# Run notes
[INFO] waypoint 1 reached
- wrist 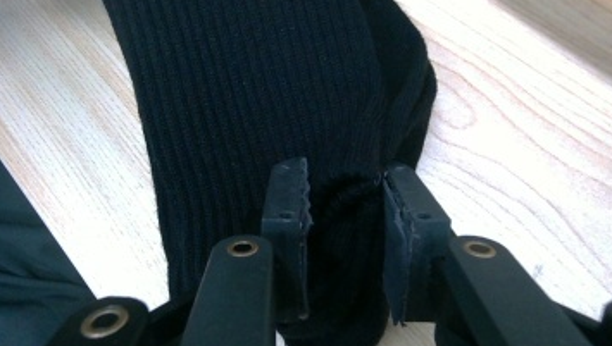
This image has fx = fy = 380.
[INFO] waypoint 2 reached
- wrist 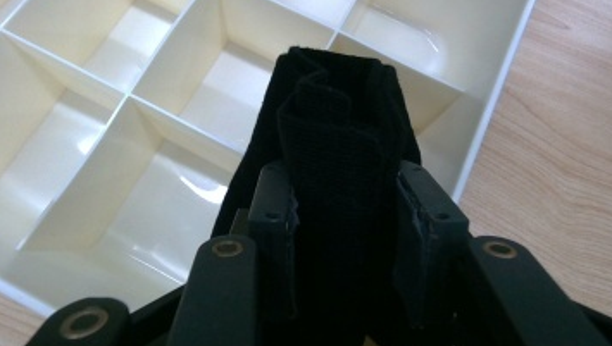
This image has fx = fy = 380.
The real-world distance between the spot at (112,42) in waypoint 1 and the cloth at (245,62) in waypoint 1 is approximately 9 cm.
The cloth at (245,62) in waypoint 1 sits 10 cm from the camera.
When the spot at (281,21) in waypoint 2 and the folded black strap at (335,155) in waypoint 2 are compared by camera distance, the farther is the spot at (281,21) in waypoint 2.
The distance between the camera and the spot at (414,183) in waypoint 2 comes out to 9 cm.
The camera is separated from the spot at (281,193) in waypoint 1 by 8 cm.
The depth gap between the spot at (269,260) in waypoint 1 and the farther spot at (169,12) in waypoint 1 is 3 cm.
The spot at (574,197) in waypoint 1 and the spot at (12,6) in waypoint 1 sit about 24 cm from each other.
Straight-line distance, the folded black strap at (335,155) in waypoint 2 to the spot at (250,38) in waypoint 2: 13 cm.
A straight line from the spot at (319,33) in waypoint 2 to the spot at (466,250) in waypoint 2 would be 11 cm long.
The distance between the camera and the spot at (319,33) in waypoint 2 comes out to 15 cm.
